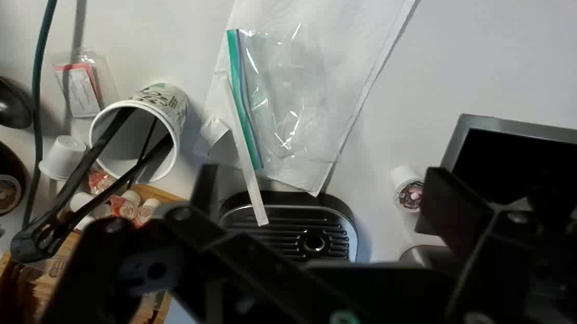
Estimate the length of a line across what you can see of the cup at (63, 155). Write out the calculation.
True span ≈ 5.9 cm
Opposite edges: (49, 177), (75, 138)
Apparent span = √((75 - 49)² + (177 - 138)²) = 47 px
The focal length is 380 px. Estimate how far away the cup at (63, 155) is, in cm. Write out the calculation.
Depth = focal length × true span / apparent span = 380 × 5.9 / 47 = 47.7 cm
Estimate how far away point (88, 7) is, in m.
0.443
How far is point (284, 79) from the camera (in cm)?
45.9
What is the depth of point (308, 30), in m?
0.433
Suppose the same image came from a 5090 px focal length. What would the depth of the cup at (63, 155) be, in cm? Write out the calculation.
Depth = focal length × true span / apparent span = 5090 × 5.9 / 47 = 639.0 cm
